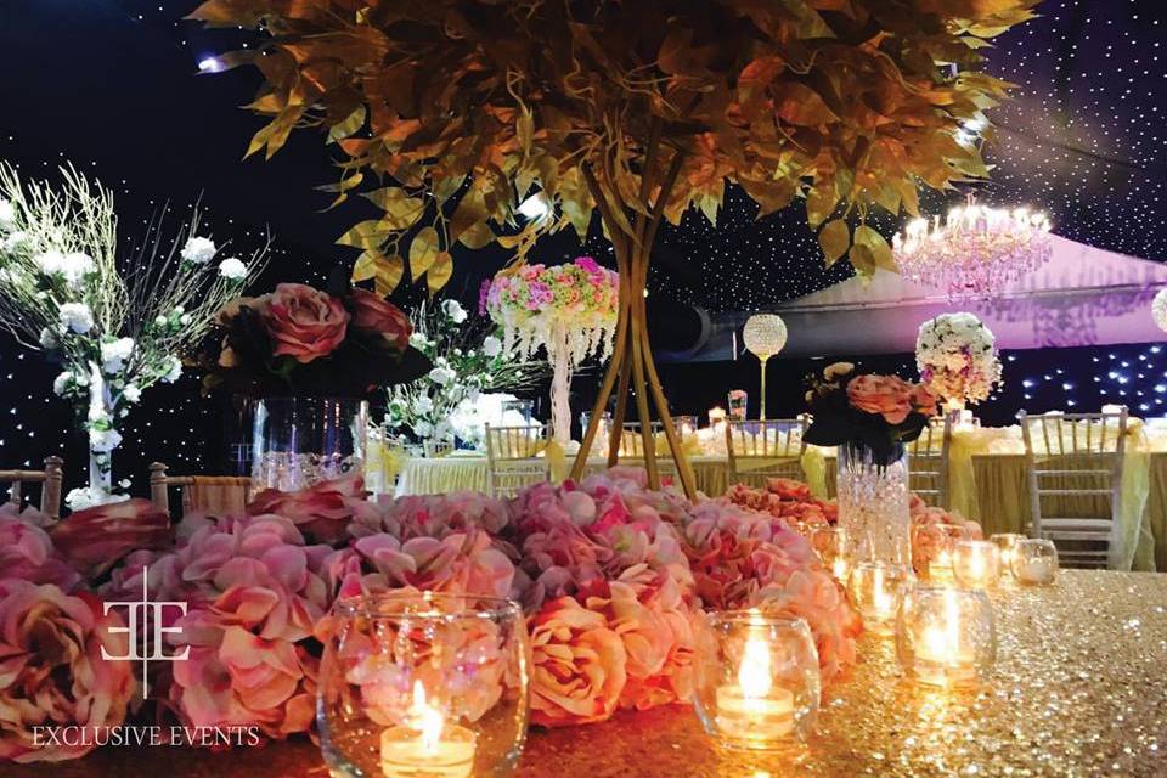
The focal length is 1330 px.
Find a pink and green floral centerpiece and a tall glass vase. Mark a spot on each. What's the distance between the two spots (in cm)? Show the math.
Pink and green floral centerpiece: at (869, 455), depth ~ 182.1 cm
Tall glass vase: at (874, 505), depth ~ 178.5 cm
Difference across the image ~ 6.5 cm
Depth difference = 182.1 - 178.5 = 3.6 cm
Distance = sqrt(difference across the image**2 + depth difference**2) = sqrt(6.5**2 + 3.6**2) = 7.4 cm
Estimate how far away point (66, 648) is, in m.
1.015
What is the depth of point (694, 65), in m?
1.266
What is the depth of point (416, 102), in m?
1.316
